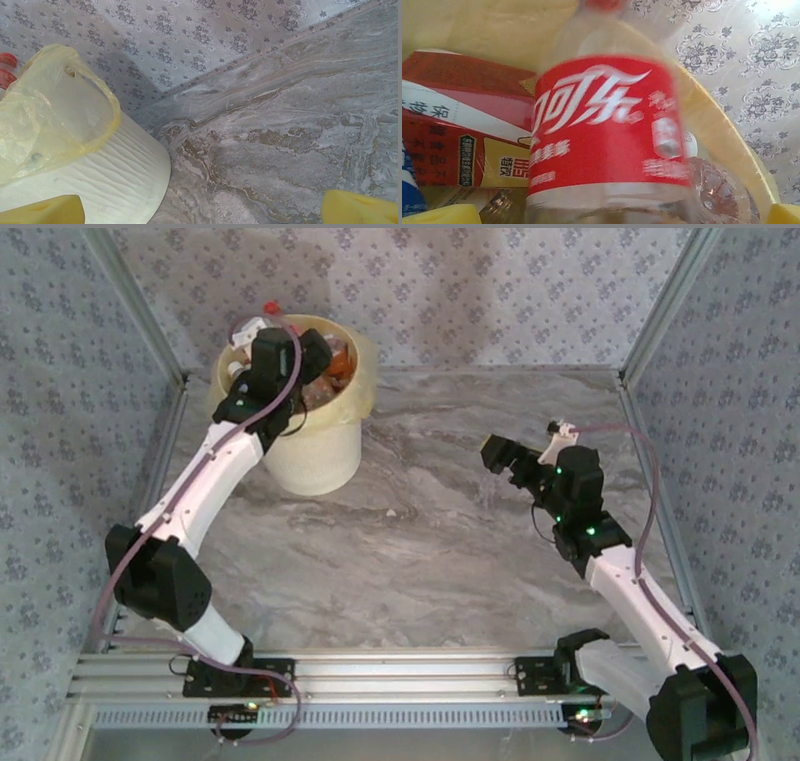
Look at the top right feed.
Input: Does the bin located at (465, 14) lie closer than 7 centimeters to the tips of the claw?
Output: No
